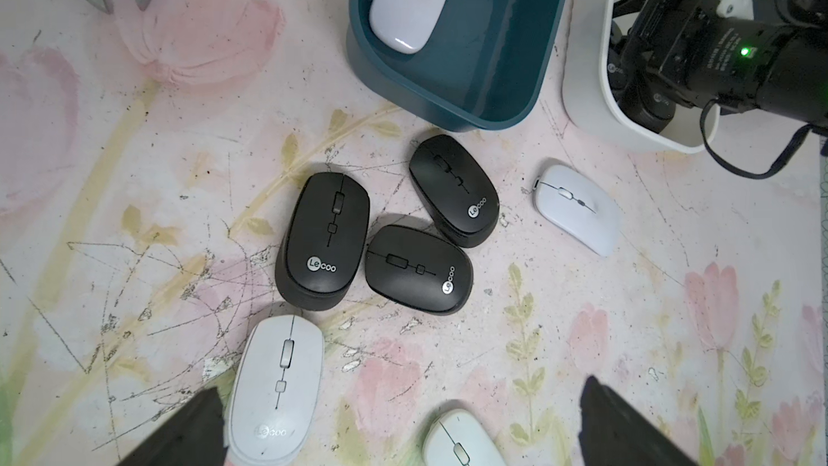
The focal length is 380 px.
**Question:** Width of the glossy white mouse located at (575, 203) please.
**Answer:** 56 mm.

